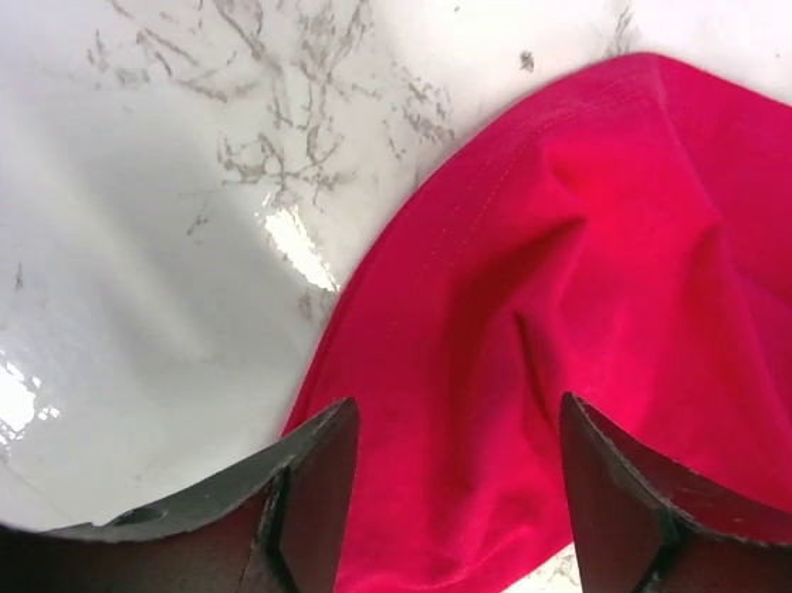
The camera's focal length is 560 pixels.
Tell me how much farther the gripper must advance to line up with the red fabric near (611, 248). Approximately 2.5 inches
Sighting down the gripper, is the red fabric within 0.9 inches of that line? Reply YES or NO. NO
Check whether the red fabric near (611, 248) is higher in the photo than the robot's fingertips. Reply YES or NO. YES
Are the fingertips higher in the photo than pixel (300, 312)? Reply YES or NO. NO
